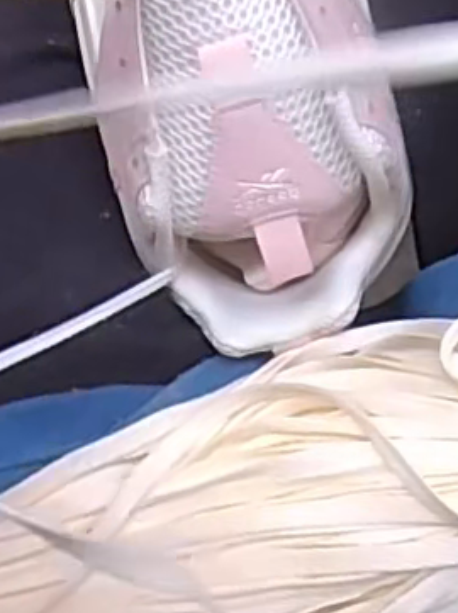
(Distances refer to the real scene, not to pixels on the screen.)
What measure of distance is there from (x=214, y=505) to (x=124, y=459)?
0.04m

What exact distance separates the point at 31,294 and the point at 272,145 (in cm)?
10.1

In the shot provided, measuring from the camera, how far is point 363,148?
1.041 feet

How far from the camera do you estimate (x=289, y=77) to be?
0.31 m

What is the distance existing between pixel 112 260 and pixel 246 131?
7.5 cm

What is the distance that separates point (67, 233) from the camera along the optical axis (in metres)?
0.35

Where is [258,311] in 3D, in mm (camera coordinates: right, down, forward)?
(11, 2, 378)

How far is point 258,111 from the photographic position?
1.035 ft

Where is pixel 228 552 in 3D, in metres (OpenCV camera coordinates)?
(0.000, 0.081, 0.325)

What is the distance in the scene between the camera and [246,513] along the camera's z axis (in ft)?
1.07

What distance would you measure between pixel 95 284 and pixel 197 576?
10.8 centimetres

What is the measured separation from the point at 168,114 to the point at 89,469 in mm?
121

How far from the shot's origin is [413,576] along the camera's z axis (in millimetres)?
300

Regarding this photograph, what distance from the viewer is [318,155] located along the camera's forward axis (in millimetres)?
324

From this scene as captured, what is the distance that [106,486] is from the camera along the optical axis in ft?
1.09

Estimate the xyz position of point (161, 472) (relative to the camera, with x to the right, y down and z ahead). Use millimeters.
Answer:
(-23, 56, 333)

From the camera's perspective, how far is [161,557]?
0.33 m
